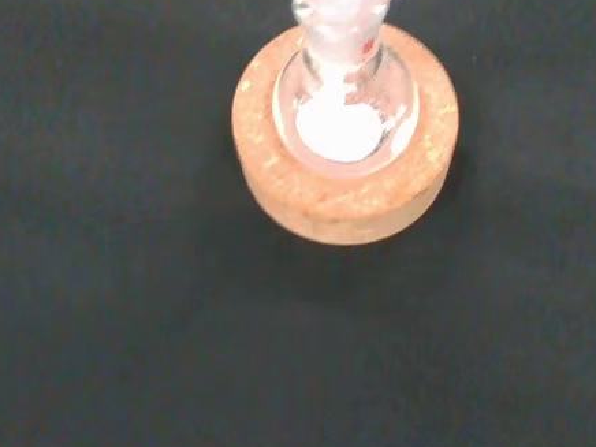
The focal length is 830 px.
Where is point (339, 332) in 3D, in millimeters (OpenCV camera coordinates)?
(14, 38, 287)

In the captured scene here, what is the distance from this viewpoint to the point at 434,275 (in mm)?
293

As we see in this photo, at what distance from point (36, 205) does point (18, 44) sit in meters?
0.068

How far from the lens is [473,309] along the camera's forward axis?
288 millimetres

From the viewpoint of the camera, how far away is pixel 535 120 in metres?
0.313

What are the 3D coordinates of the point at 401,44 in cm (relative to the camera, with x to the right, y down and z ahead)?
(3.6, -6.3, 29.0)

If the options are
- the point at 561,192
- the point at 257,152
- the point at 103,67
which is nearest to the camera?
the point at 257,152

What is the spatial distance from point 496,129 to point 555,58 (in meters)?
0.040

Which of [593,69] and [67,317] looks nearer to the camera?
[67,317]

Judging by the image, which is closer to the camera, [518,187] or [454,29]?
[518,187]

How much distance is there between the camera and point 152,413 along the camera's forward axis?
0.917ft

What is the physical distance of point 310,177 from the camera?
0.902ft

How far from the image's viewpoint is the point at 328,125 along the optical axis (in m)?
0.272

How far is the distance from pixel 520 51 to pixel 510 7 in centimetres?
2.0

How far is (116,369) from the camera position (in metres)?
0.285

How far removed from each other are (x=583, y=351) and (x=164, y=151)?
0.166 metres

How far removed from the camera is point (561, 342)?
0.283 metres
